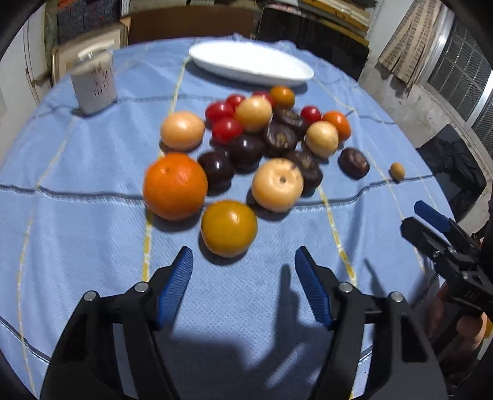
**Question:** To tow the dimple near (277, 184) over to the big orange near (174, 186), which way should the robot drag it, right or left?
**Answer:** left

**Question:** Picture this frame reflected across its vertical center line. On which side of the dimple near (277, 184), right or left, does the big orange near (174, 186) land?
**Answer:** right

